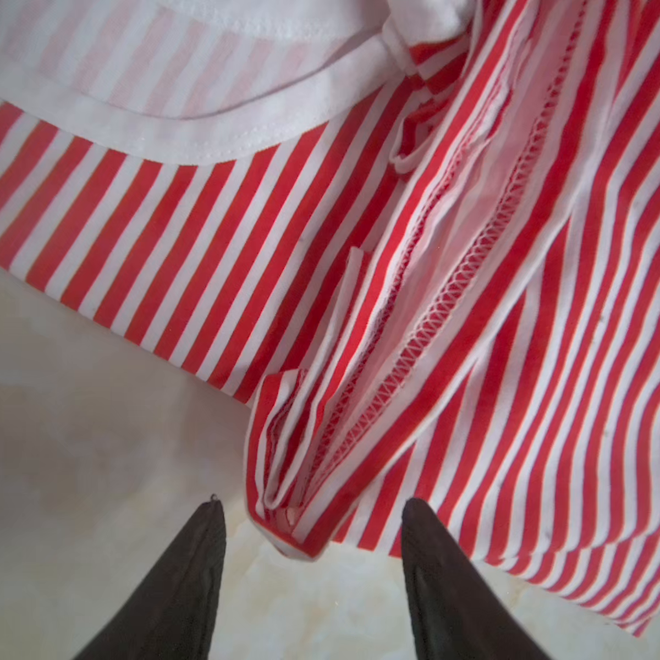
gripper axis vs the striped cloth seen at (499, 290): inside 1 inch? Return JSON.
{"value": false}
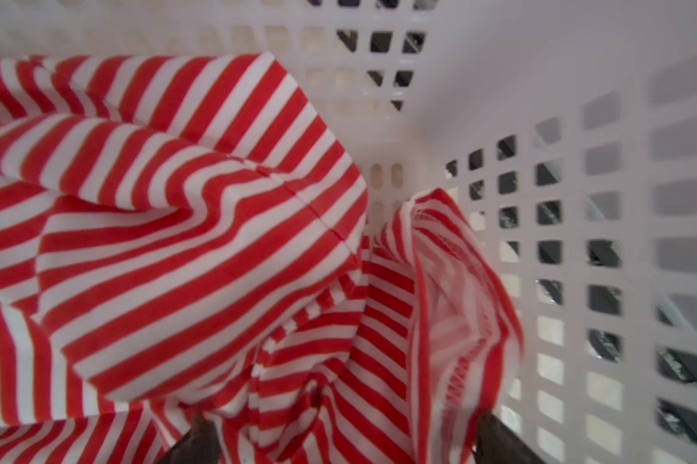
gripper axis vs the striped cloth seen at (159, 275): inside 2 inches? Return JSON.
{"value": false}
